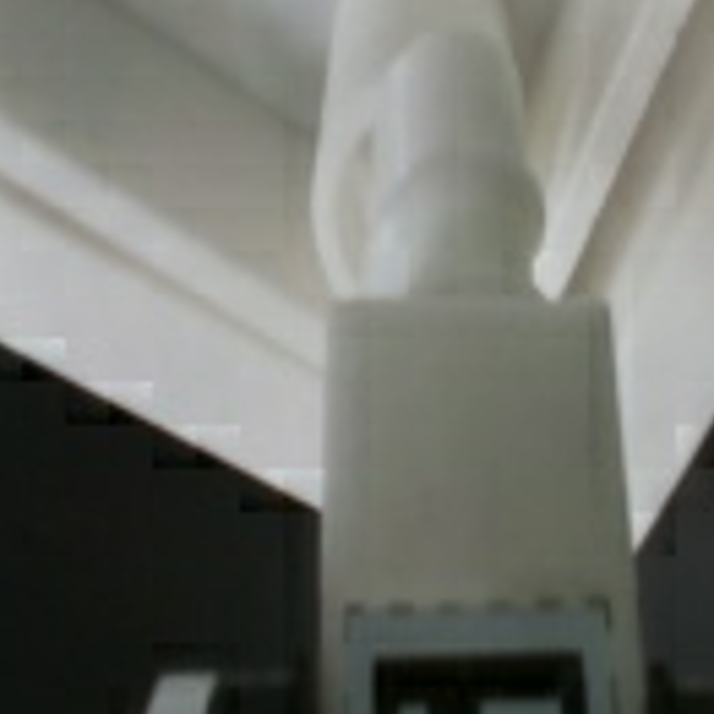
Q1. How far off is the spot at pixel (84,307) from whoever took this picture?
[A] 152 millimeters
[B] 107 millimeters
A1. [A]

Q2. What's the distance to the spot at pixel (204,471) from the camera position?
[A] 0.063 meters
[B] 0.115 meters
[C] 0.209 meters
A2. [C]

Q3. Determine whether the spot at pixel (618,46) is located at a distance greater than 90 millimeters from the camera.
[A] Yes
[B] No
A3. [A]

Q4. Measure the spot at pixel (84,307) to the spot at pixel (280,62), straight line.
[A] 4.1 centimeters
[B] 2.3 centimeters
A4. [A]

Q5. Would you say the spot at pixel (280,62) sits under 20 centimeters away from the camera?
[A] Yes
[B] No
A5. [A]

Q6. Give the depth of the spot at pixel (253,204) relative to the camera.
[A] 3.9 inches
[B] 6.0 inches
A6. [B]

